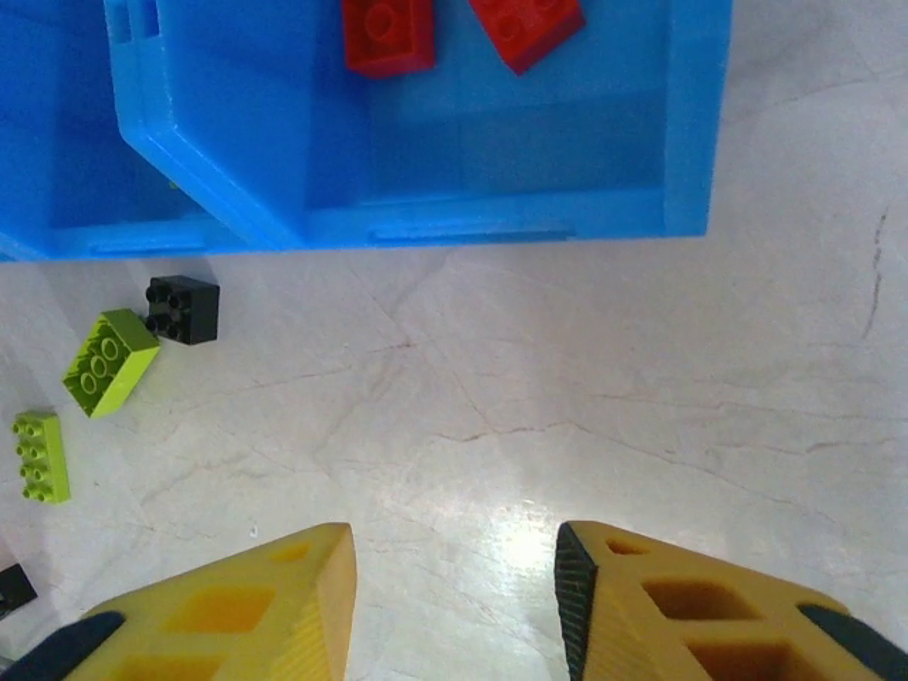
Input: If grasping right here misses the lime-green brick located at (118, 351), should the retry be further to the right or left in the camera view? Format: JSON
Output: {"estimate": "left"}
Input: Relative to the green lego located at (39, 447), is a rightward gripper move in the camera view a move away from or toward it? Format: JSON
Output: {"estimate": "away from"}
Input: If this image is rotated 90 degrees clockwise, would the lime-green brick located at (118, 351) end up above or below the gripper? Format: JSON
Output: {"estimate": "above"}
